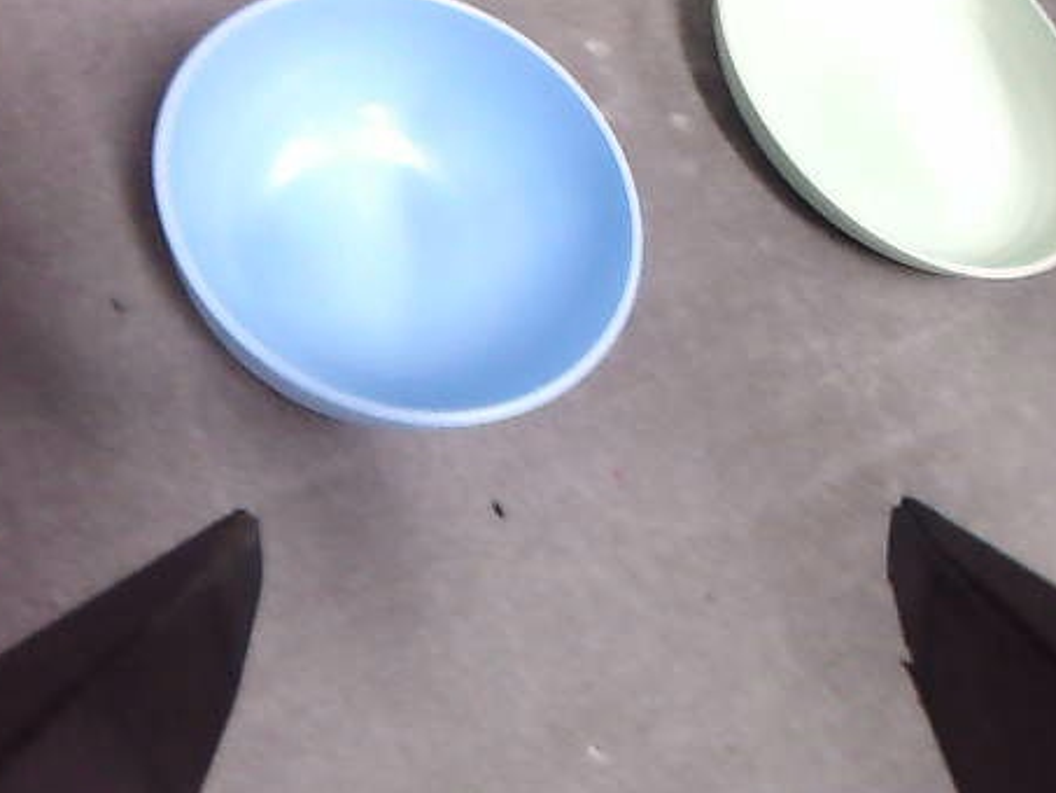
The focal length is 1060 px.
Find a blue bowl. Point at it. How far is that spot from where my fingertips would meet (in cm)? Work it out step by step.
Where the fingertips would meet: pixel (587, 535), depth ≈ 12.3 cm
Blue bowl: pixel (399, 204), depth ≈ 34.3 cm
Ahead = object depth - fingertip depth = 34.3 - 12.3 = 22.0 cm
Right of the fingertips ≈ -5.9 cm
Down from the fingertips ≈ -5.5 cm
Total distance = √(ahead² + right² + down²) = √(22.0² + (-5.9)² + (-5.5)²) = 23.4 cm
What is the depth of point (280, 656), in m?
0.281
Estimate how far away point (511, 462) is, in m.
0.332
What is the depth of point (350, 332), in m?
0.316
